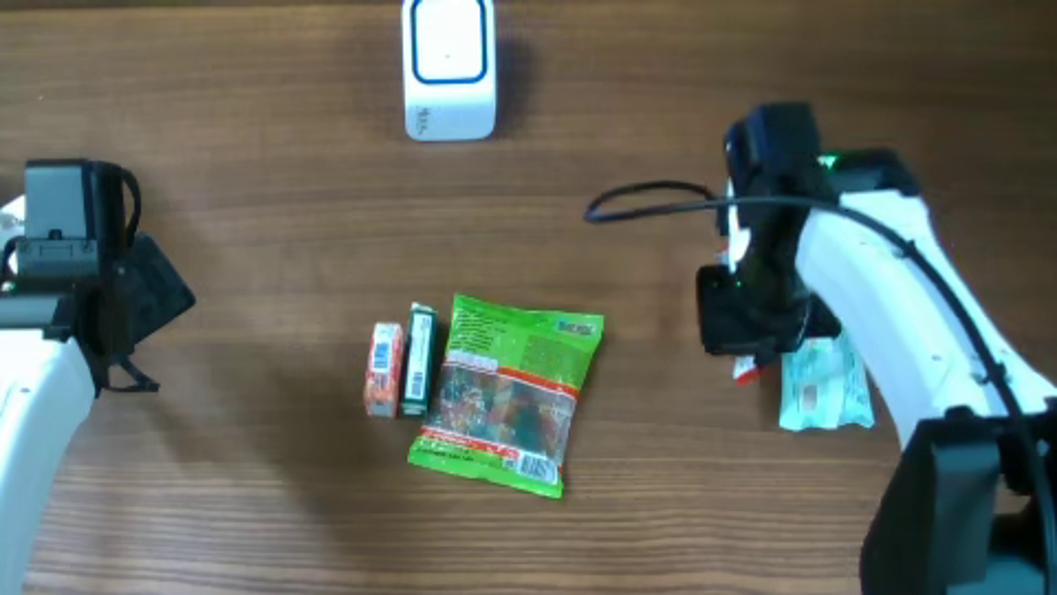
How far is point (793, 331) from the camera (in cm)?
76.5
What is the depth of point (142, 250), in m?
0.77
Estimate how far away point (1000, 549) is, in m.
0.47
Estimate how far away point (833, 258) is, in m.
0.57
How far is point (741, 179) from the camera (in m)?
0.71
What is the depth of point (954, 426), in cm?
45.2
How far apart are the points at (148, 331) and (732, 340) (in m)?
0.44
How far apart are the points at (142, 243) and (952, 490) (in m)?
0.58
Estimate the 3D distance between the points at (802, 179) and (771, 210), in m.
0.03
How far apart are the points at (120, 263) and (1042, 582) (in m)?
0.61
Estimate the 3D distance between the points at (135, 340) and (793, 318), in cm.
48.9
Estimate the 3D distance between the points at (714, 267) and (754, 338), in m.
0.07
